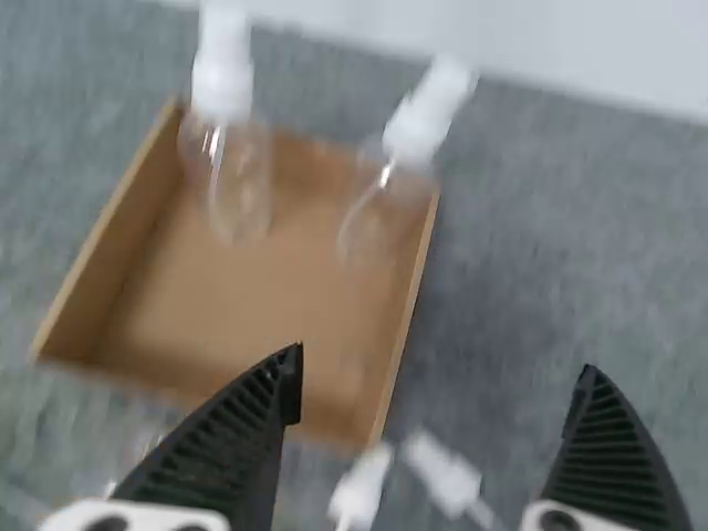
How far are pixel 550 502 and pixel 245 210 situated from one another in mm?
222

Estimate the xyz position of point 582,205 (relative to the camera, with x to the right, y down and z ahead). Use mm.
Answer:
(157, -44, 361)

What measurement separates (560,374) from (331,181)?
0.182 m

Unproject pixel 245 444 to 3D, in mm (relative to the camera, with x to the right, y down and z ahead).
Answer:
(-22, 33, 93)

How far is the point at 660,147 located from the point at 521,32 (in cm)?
14.7

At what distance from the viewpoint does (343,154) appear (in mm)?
286

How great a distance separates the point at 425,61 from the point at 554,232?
17.2 centimetres

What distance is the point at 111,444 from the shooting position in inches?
9.75

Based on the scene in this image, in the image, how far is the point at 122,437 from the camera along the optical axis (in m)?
0.250

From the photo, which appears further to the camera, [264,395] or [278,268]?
[278,268]

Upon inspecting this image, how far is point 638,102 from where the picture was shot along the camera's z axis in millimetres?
409

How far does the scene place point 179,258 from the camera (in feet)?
0.960

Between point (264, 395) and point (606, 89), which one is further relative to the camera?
point (606, 89)

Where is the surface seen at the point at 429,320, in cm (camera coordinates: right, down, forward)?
(4.0, 3.3, 30.4)

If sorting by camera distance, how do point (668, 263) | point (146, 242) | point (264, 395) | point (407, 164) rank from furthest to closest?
point (668, 263) > point (146, 242) > point (407, 164) > point (264, 395)

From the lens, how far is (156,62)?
350 mm

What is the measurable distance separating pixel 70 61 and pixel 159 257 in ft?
0.532

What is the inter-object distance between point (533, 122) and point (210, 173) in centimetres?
26.8

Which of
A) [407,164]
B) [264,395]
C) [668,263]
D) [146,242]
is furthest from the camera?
[668,263]

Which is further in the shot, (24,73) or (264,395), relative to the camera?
(24,73)

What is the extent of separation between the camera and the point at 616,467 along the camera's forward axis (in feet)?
0.270

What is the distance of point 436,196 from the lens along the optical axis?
283 millimetres

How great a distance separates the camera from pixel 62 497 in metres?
0.235
